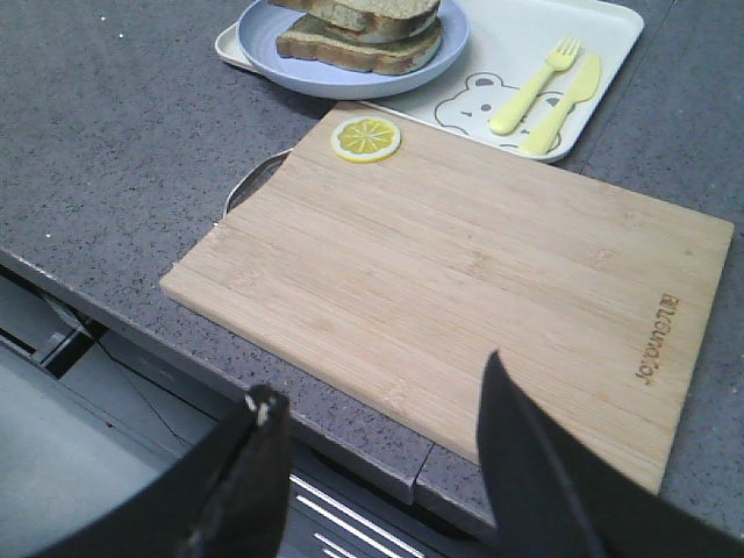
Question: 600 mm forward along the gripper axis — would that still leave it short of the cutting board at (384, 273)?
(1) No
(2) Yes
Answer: 1

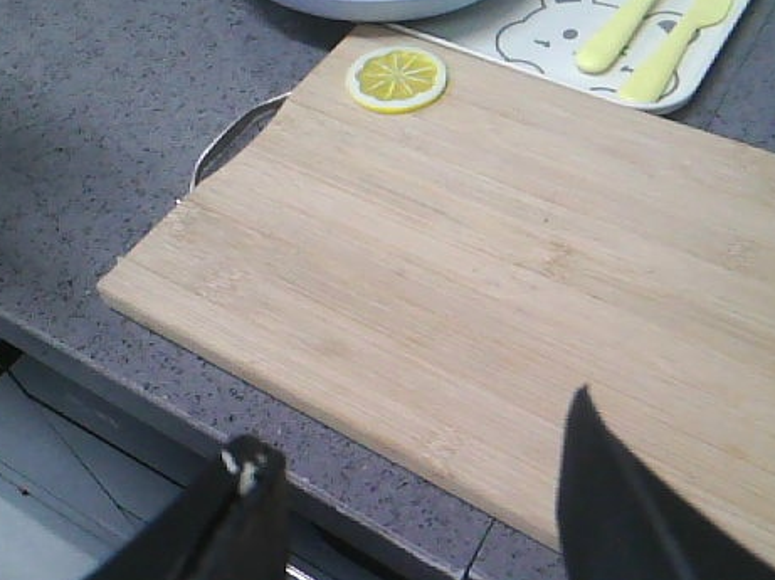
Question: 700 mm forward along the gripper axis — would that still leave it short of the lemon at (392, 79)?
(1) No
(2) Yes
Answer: 1

